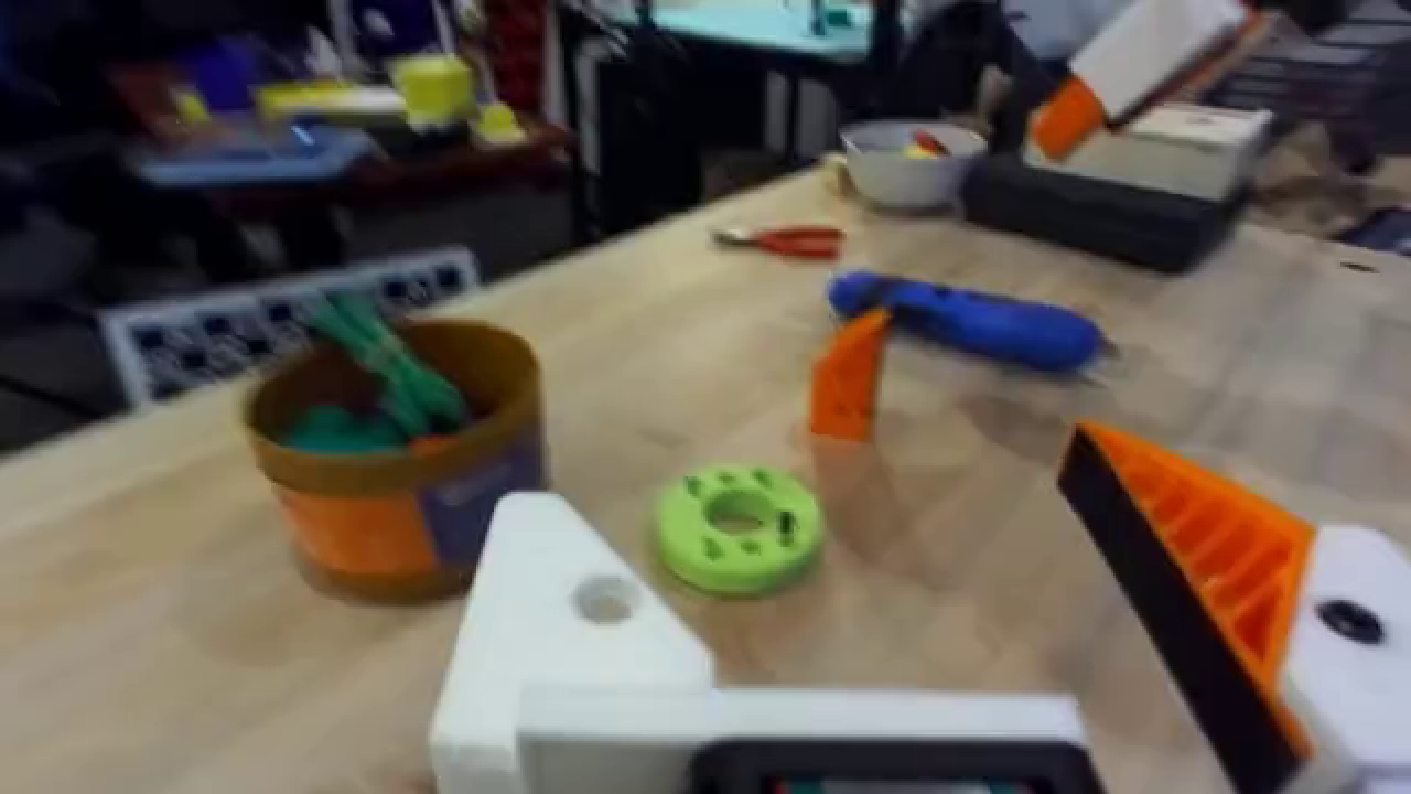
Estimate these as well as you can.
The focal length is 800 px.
real length of the blue screwdriver in inches? Reply in plain English.
Around 8.1 inches long.
Could a parallel gripper set to 1 inch close around the blue screwdriver? Return a boolean.
False
What's the depth of the blue screwdriver in this frame in inches? Reply in plain English.
22.4 inches or so.
